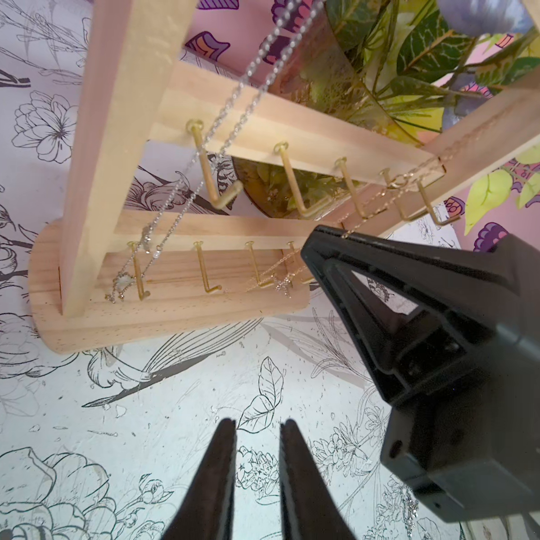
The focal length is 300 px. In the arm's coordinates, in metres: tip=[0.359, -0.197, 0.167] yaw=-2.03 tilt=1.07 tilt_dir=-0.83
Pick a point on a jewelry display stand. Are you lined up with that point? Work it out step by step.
Jewelry display stand: pixel (150, 96)
Going straight down, the gripper lands at: (135, 437)
Gap right in the picture ≈ -0.056 m (as if seen from straight overhead; perspective puts the point's pixel right of the landing spot)
Gap up in the picture ≈ 0.071 m
Picture right, in the arm's axes = (cos(yaw), sin(yaw)) = (cos(-2.03), sin(-2.03)) = (-0.443, -0.896)
Picture up, in the arm's axes = (-sin(yaw), cos(yaw)) = (0.896, -0.443)
Move = gap right × picture right + gap up × picture up = -0.056 × (-0.443, -0.896) + 0.071 × (0.896, -0.443) = (0.088, 0.019) m
Target = tip + move = (0.359, -0.197) + (0.088, 0.019) = (0.447, -0.178) m
Distance to move = √(0.088² + 0.019²) = 0.090 m
Lined up (within 0.02 m)? 0.090 ≥ 0.02, so no
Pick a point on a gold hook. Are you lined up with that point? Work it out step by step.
Gold hook: pixel (195, 130)
Going straight down, the gripper lands at: (135, 437)
Gap right in the picture ≈ -0.039 m (as if seen from straight overhead; perspective puts the point's pixel right of the landing spot)
Gap up in the picture ≈ 0.086 m
Picture right, in the arm's axes = (cos(yaw), sin(yaw)) = (cos(-2.03), sin(-2.03)) = (-0.443, -0.896)
Picture up, in the arm's axes = (-sin(yaw), cos(yaw)) = (0.896, -0.443)
Move = gap right × picture right + gap up × picture up = -0.039 × (-0.443, -0.896) + 0.086 × (0.896, -0.443) = (0.094, -0.003) m
Target = tip + move = (0.359, -0.197) + (0.094, -0.003) = (0.453, -0.200) m
Distance to move = √(0.094² + (-0.003)²) = 0.094 m
Lined up (within 0.02 m)? 0.094 ≥ 0.02, so no
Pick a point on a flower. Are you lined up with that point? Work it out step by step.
Flower: pixel (45, 126)
Going straight down, the gripper lands at: (135, 437)
Gap right in the picture ≈ -0.113 m
Gap up in the picture ≈ 0.211 m
Picture right, in the arm's axes = (cos(yaw), sin(yaw)) = (cos(-2.03), sin(-2.03)) = (-0.443, -0.896)
Picture up, in the arm's axes = (-sin(yaw), cos(yaw)) = (0.896, -0.443)
Move = gap right × picture right + gap up × picture up = -0.113 × (-0.443, -0.896) + 0.211 × (0.896, -0.443) = (0.239, 0.008) m
Target = tip + move = (0.359, -0.197) + (0.239, 0.008) = (0.598, -0.189) m
Distance to move = √(0.239² + 0.008²) = 0.239 m
Lined up (within 0.02 m)? 0.239 ≥ 0.02, so no
